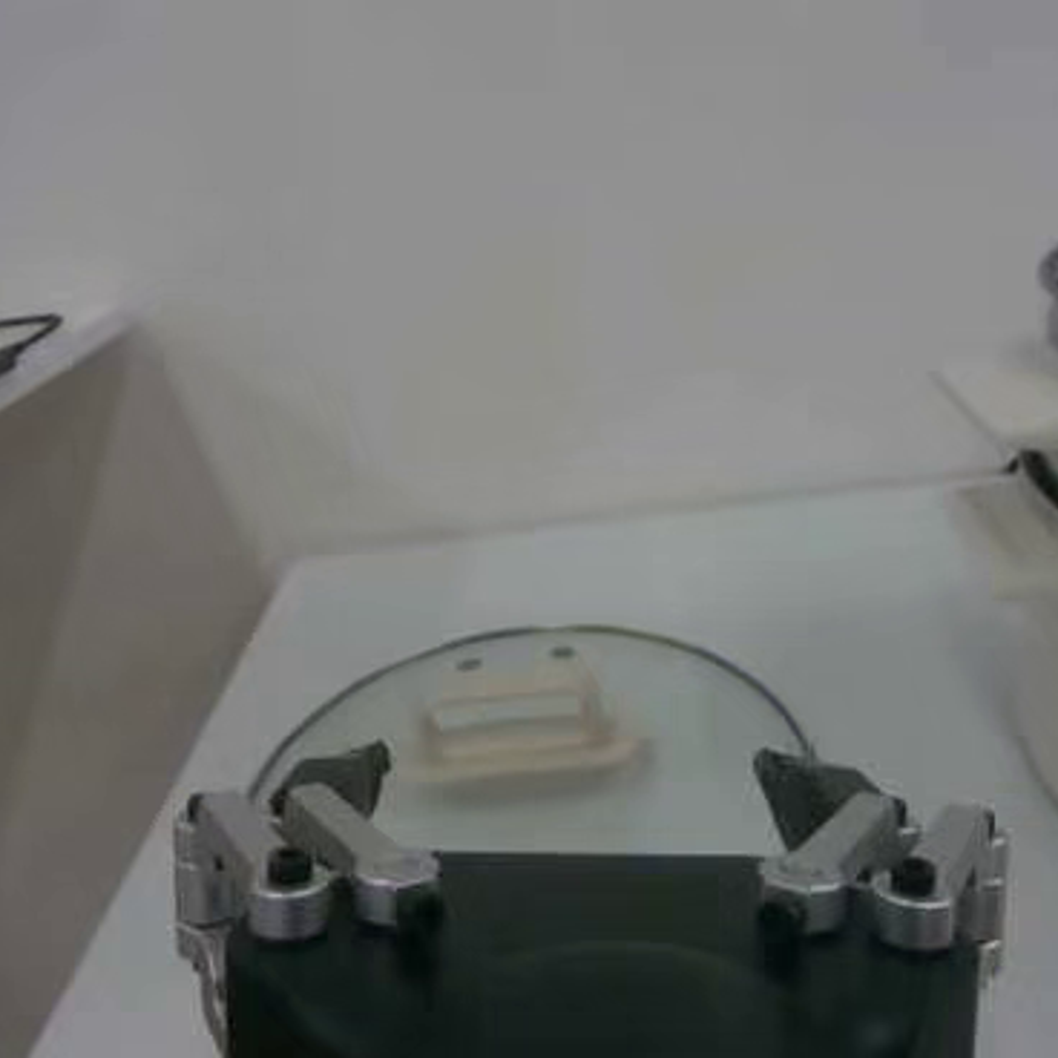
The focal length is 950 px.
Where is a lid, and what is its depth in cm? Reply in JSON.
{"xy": [576, 737], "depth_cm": 42.9}
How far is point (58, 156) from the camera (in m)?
0.62
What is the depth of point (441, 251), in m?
0.63
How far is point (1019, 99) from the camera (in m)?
0.57
